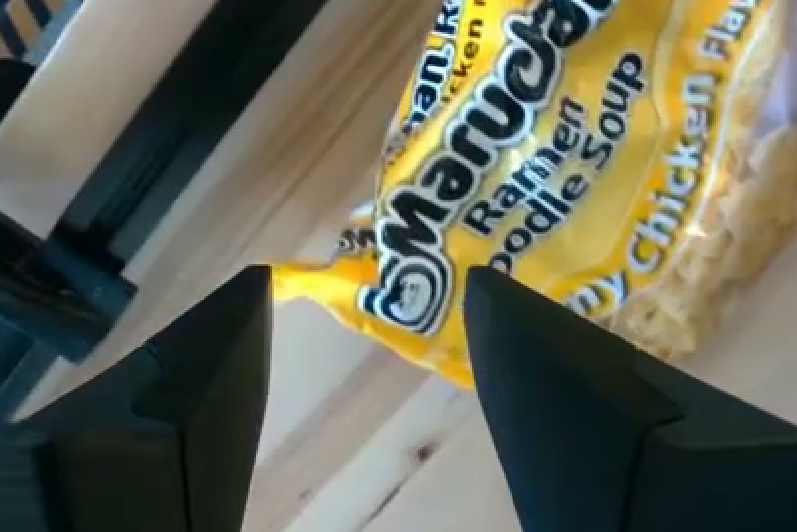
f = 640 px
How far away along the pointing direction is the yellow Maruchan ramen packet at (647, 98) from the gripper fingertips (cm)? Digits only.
3.1
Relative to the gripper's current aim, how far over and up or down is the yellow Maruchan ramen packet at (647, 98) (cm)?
right 5.6; up 2.8
